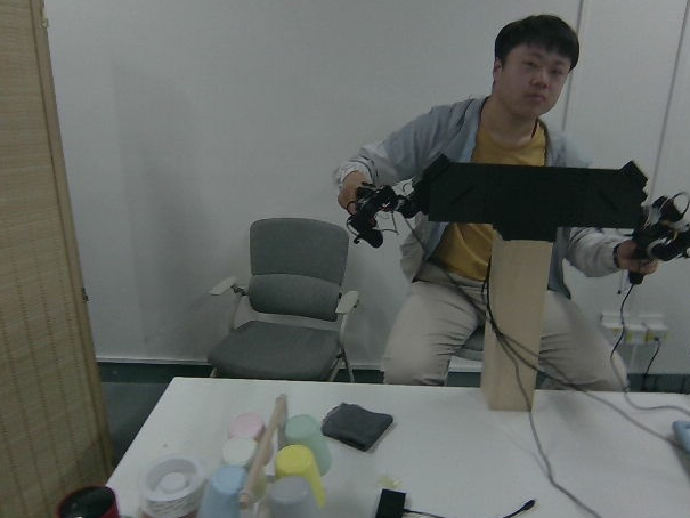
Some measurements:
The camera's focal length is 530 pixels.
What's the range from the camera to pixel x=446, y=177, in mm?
~1026 millimeters
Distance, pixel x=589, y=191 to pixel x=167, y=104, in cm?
~183 centimeters
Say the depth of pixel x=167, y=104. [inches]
~89 inches
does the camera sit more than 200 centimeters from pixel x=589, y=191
No
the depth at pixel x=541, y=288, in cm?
~108 centimeters
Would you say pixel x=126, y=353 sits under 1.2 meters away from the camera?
No
